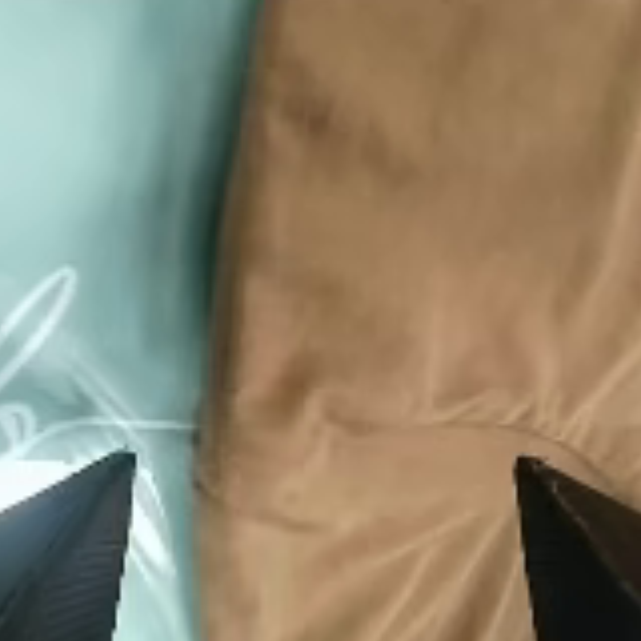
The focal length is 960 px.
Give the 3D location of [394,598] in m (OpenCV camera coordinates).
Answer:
(0.022, 0.084, 0.289)

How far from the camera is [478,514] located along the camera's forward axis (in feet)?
0.99

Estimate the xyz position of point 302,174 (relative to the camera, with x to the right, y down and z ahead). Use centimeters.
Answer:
(-0.3, -2.7, 18.1)

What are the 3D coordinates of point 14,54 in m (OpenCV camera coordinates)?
(-0.042, -0.037, 0.134)

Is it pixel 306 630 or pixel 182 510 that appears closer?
pixel 182 510

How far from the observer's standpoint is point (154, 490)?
19.5 centimetres

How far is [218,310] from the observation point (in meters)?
0.18

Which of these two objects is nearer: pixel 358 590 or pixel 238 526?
pixel 238 526

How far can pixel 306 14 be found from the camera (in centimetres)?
16.4

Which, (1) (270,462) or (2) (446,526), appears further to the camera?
(2) (446,526)

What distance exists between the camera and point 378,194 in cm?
19.8

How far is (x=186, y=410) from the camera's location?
0.19m

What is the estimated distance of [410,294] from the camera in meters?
0.22

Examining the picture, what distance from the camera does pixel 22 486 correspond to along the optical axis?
171 mm

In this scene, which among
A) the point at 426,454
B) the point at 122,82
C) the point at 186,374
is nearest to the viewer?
the point at 122,82

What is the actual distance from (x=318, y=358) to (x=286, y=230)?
0.04 metres

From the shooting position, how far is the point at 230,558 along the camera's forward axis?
0.725 ft

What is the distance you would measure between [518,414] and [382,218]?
0.360ft

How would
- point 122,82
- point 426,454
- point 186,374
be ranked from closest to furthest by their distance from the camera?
point 122,82
point 186,374
point 426,454

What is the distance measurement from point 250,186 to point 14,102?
4.8cm

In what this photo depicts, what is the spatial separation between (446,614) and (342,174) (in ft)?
0.62

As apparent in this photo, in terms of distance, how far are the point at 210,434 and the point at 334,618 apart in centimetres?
9.9

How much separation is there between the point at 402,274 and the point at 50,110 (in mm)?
97
